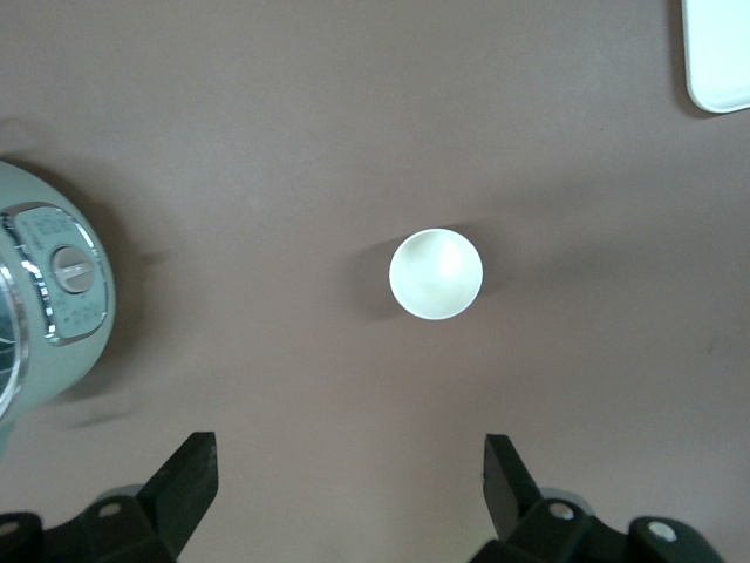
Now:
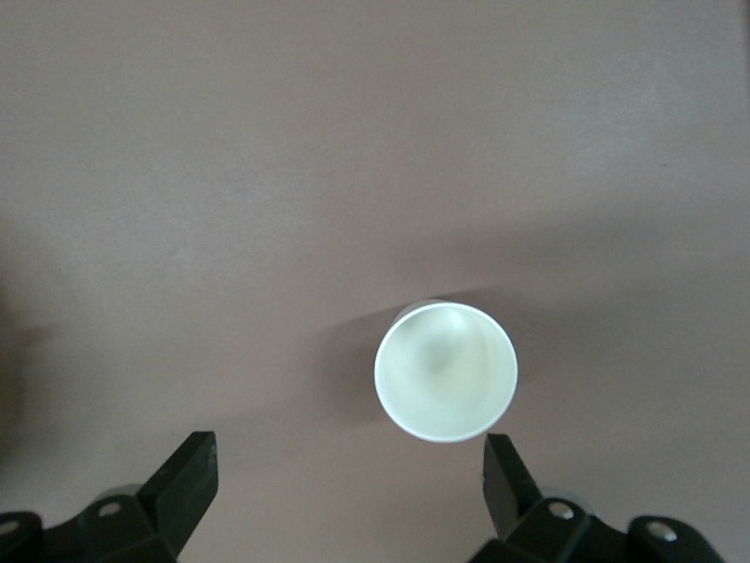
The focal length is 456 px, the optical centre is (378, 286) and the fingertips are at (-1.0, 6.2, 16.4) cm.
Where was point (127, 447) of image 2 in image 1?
[216, 337]
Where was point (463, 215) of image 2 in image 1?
[453, 168]
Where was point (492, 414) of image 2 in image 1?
[465, 304]
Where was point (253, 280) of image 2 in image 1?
[302, 218]
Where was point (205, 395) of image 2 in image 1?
[269, 301]
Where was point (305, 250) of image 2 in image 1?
[339, 196]
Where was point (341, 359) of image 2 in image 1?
[364, 272]
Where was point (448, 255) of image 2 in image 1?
[441, 197]
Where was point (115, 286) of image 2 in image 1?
[205, 223]
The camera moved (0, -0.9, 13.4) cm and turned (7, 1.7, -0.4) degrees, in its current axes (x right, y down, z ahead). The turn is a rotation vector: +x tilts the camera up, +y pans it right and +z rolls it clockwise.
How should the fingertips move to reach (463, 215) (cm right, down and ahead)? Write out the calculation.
Same point in image 1: (453, 168)
Lens distortion: small
Corrected for the turn = (453, 168) rotated by (-7, -1.7, 0.4) degrees = (438, 227)
Parallax in x = 438 - 463 = -25 px
Pixels from centre = 438 - 378 = 60 px
Depth = (focal length · move right - pixels from centre · move ahead) / parallax = (456 · 0 - 60 · 13.4) / (-25) = (0 - 804) / (-25) = -804 / (-25) = 32.2 cm
Right of the camera = (x - centre x) · depth / focal length = (463 - 378) · 32.2 / 456 = 6.0 cm
Down from the camera = (y - centre y) · depth / focal length = (215 - 286) · 32.2 / 456 = -5.0 cm
Offset = (right, down, depth) - fingertips = (6.0, -5.0, 32.2) - (-1.0, 6.2, 16.4) = (7.0, -11.2, 15.8) cm
Is that point where the fingertips would close? no
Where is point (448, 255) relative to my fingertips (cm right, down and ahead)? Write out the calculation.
Same point in image 1: (441, 197)
Lens distortion: small
Corrected for the turn = (441, 197) rotated by (-7, -1.7, 0.4) degrees = (427, 254)
Parallax in x = 427 - 448 = -21 px
Pixels from centre = 427 - 378 = 49 px
Depth = (focal length · move right - pixels from centre · move ahead) / parallax = (456 · 0 - 49 · 13.4) / (-21) = (0 - 656.6) / (-21) = -656.6 / (-21) = 31.3 cm
Right of the camera = (x - centre x) · depth / focal length = (448 - 378) · 31.3 / 456 = 4.8 cm
Down from the camera = (y - centre y) · depth / focal length = (255 - 286) · 31.3 / 456 = -2.1 cm
Offset = (right, down, depth) - fingertips = (4.8, -2.1, 31.3) - (-1.0, 6.2, 16.4) = (5.8, -8.3, 14.9) cm
Is that point where the fingertips would close? no
